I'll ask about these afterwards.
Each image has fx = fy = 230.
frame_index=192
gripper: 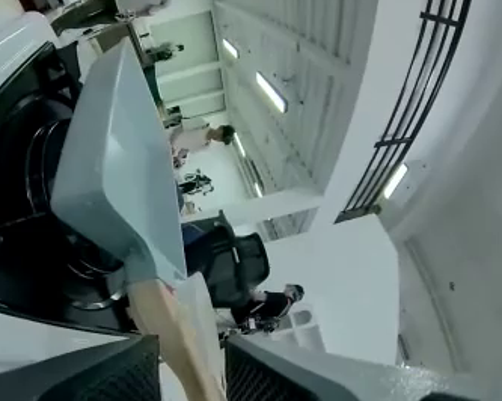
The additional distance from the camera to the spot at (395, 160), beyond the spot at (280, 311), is 2.9 feet.
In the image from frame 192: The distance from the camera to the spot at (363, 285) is 10.5 feet.
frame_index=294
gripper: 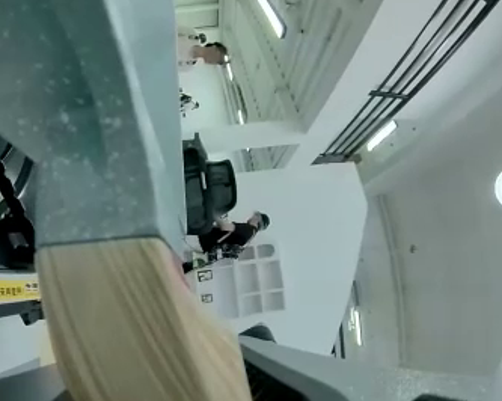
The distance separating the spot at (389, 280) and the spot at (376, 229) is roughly 4.1 feet.
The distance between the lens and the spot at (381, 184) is 17.2 feet.
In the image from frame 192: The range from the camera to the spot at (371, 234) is 12.3 feet.
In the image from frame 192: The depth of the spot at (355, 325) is 9.3 feet.
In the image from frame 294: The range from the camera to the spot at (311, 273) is 10.5 feet.
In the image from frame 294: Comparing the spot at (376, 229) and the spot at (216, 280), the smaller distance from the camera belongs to the spot at (216, 280).
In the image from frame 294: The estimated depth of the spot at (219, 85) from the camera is 17.0 feet.
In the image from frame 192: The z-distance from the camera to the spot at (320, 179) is 9.8 feet.
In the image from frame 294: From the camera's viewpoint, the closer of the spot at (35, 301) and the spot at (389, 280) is the spot at (35, 301).
